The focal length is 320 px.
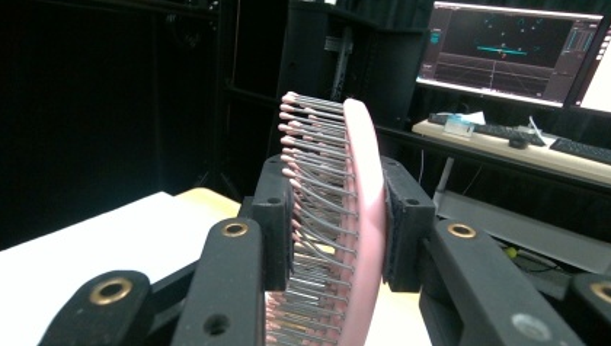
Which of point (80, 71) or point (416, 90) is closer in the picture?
point (80, 71)

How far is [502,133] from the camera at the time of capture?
124.8 cm

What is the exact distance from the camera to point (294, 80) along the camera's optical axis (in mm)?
1547

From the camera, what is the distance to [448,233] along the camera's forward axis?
2.75 inches

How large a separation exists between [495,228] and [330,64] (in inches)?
51.36

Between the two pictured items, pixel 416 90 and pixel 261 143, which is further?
pixel 416 90

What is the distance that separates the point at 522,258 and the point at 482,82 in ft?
3.59

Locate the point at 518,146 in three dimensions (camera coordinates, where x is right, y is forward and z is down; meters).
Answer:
(0.743, 1.096, -0.094)

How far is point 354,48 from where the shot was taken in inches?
76.47

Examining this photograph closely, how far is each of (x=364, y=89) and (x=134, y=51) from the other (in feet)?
4.13

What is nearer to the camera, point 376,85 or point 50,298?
point 50,298

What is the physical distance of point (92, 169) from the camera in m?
1.21

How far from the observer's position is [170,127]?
142.6 centimetres

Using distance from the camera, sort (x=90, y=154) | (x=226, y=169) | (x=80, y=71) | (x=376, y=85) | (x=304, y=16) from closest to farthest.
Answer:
(x=80, y=71), (x=90, y=154), (x=304, y=16), (x=226, y=169), (x=376, y=85)

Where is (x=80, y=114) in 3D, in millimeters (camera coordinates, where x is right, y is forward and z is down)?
(-801, 1117, -210)

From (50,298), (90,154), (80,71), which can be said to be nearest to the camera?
(50,298)

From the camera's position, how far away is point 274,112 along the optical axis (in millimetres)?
1425

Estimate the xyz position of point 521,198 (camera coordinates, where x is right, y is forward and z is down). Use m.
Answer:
(1.113, 1.619, 0.131)

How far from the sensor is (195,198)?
661mm

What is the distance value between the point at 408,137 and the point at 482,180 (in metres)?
0.81

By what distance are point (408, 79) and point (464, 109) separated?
0.30m

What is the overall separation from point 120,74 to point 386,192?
136.3 cm

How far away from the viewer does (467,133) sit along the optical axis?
1.15 m
